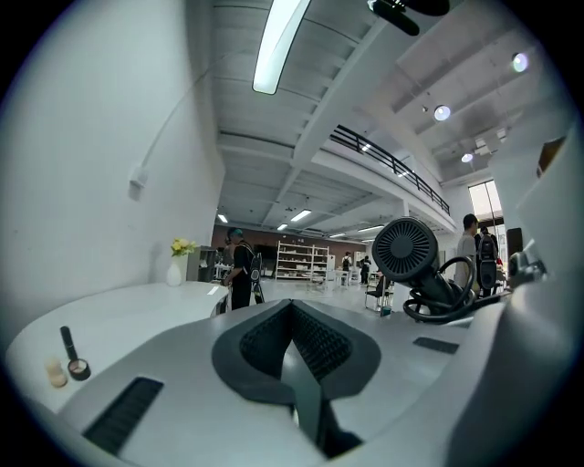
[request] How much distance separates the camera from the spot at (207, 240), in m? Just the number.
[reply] 2.107
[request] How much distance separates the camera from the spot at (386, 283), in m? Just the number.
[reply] 2.912
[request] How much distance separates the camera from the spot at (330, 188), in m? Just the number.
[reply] 3.073
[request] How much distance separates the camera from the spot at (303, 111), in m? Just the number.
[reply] 1.267
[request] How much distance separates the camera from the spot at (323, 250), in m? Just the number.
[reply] 5.415
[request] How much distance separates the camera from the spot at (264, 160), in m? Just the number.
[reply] 2.261
